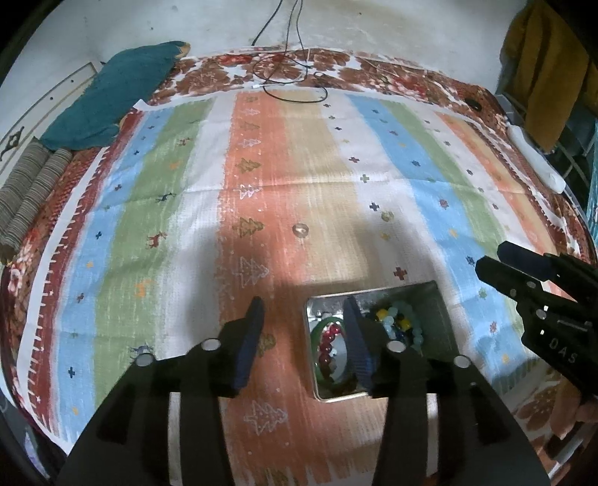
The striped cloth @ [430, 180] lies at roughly 38.7 centimeters from the camera.
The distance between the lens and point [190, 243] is 27.6 centimeters.
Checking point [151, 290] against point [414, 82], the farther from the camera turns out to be point [414, 82].
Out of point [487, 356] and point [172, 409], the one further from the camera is point [487, 356].
